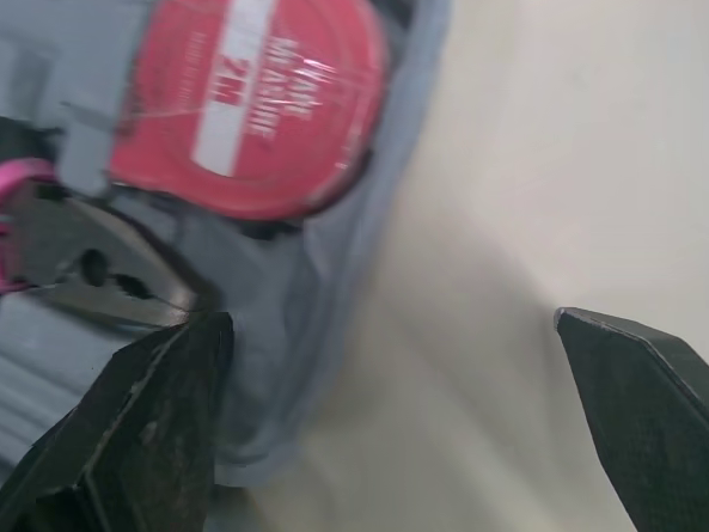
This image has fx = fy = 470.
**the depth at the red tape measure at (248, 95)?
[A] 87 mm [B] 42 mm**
A

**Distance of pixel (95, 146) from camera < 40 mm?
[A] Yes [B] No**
B

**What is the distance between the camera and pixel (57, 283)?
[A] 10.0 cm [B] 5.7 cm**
A

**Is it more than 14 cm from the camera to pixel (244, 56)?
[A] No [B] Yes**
A

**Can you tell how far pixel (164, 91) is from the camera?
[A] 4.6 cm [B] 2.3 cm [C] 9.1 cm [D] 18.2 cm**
C

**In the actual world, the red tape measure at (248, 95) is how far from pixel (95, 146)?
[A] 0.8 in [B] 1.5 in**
B

